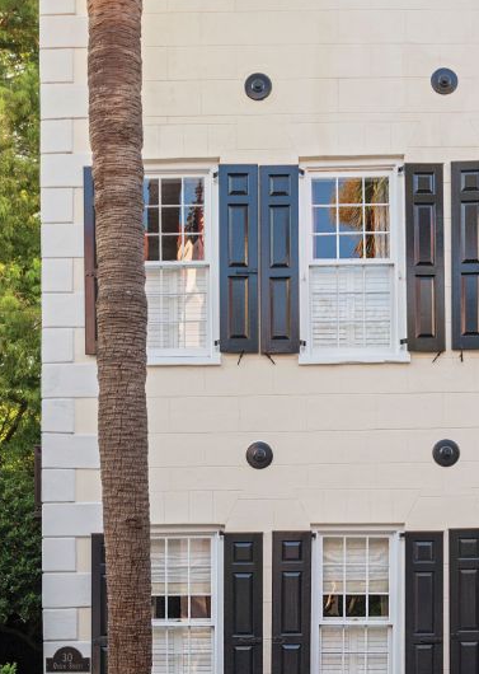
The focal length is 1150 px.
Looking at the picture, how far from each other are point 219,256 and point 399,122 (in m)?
1.90

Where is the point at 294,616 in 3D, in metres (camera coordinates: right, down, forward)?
(0.45, 2.30, 9.33)

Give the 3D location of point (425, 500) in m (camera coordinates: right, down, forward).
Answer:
(1.54, 1.36, 9.50)

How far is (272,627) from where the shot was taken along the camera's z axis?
30.5 feet

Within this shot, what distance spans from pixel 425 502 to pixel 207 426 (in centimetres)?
192

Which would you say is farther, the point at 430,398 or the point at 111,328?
the point at 430,398

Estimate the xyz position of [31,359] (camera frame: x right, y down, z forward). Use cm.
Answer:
(-288, 31, 1577)

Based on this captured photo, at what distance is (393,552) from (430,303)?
83.0 inches

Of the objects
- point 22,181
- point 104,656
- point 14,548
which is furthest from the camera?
point 22,181

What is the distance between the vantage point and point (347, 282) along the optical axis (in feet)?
32.2

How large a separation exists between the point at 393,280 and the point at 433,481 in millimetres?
1729

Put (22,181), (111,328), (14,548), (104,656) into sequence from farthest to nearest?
1. (22,181)
2. (14,548)
3. (104,656)
4. (111,328)

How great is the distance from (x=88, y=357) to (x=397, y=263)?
2.72 m

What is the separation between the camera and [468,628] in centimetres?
937

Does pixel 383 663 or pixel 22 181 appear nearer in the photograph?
pixel 383 663

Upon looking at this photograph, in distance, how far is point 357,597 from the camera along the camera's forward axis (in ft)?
31.1

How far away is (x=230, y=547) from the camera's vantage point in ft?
30.8

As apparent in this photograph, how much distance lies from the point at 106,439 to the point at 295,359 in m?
2.42

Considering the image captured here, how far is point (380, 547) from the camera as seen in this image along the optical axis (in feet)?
31.4

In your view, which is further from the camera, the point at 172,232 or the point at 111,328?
the point at 172,232

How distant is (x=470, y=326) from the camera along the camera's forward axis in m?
9.64

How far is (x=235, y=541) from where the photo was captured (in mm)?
9382

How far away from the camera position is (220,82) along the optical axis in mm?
9823
